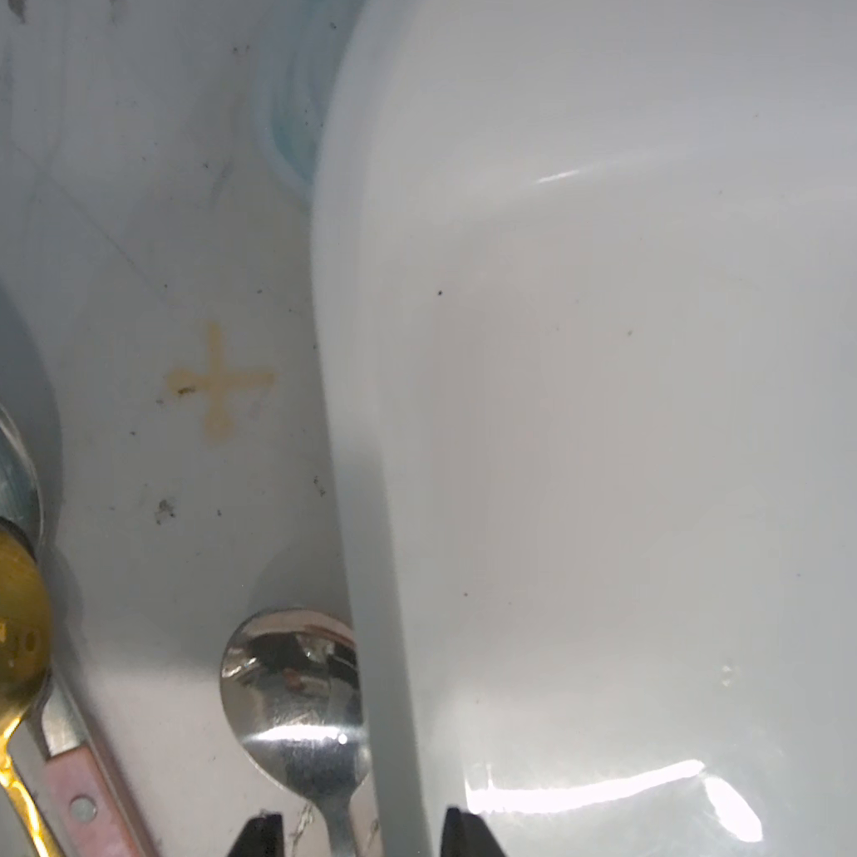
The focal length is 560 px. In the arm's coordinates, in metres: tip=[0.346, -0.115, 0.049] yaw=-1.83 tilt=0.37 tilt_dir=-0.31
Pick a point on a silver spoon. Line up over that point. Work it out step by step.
Silver spoon: pixel (288, 670)
Spot straight below the gripper: (364, 746)
Gap right in the picture ≈ -0.015 m
Gap up in the picture ≈ 0.017 m
Picture right, in the arm's axes = (cos(yaw), sin(yaw)) = (cos(-1.83), sin(-1.83)) = (-0.256, -0.967)
Picture up, in the arm's axes = (-sin(yaw), cos(yaw)) = (0.967, -0.256)
Move = gap right × picture right + gap up × picture up = -0.015 × (-0.256, -0.967) + 0.017 × (0.967, -0.256) = (0.020, 0.010) m
Goal = tip + move = (0.346, -0.115) + (0.020, 0.010) = (0.366, -0.105) m
Length of the move = √(0.020² + 0.010²) = 0.022 m
Lined up before moving (within 0.02 m)? 0.022 ≥ 0.02, so no
